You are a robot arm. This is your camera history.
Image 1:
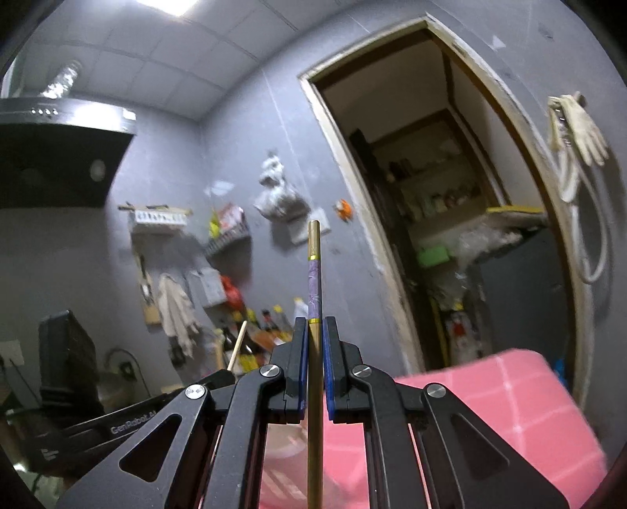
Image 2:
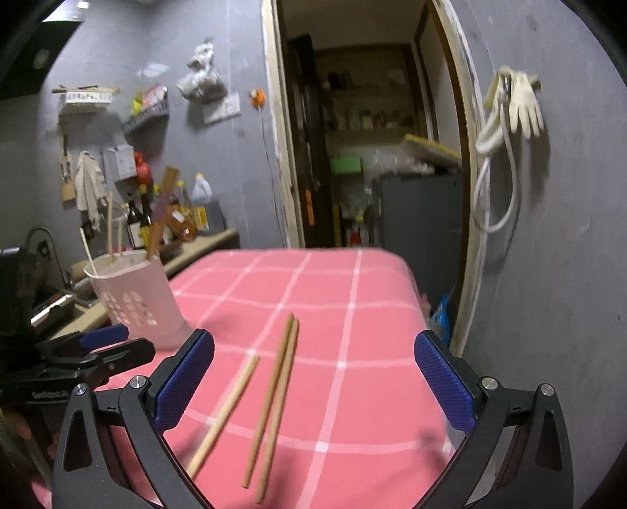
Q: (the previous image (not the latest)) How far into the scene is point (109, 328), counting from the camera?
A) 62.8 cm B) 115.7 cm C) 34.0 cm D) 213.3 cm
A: A)
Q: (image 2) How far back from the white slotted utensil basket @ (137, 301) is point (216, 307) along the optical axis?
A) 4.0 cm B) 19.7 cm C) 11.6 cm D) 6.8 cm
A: C)
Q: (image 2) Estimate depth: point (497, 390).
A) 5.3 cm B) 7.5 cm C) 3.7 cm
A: A)
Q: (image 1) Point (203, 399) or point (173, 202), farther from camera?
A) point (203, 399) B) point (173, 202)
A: B)
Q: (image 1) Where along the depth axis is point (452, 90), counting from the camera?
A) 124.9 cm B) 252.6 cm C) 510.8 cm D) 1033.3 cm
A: A)
